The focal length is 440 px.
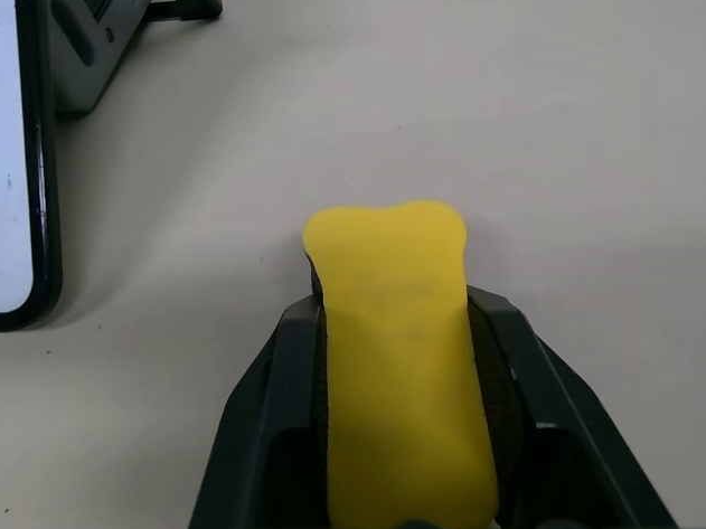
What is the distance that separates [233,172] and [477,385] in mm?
87

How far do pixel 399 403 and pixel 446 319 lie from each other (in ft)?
0.063

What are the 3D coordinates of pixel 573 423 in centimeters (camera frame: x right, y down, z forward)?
(3.1, 2.2, 6.1)

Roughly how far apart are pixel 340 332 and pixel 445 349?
20 millimetres

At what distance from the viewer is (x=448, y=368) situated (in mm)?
82

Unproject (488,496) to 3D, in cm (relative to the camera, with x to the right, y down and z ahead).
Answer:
(2.2, 3.7, 7.1)

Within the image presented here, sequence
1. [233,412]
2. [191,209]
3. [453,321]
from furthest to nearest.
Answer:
1. [191,209]
2. [453,321]
3. [233,412]

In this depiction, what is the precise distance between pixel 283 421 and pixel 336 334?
28 millimetres

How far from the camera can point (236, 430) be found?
6.2 cm

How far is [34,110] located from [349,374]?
86 mm

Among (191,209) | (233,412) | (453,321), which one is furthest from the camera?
(191,209)

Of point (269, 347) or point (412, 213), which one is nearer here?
point (269, 347)

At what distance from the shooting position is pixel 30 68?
0.304 ft

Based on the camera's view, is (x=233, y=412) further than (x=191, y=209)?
No

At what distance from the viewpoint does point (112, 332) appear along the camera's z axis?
0.101m

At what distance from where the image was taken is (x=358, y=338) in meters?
0.086

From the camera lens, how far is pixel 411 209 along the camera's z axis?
10.5 cm

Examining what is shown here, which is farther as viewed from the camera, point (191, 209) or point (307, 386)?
point (191, 209)

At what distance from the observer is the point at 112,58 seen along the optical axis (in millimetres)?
145

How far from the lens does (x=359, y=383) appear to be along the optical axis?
0.267 ft

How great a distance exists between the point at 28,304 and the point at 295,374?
0.066 meters

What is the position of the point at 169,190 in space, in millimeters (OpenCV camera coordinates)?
(-51, -21, 123)

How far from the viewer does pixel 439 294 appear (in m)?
0.091
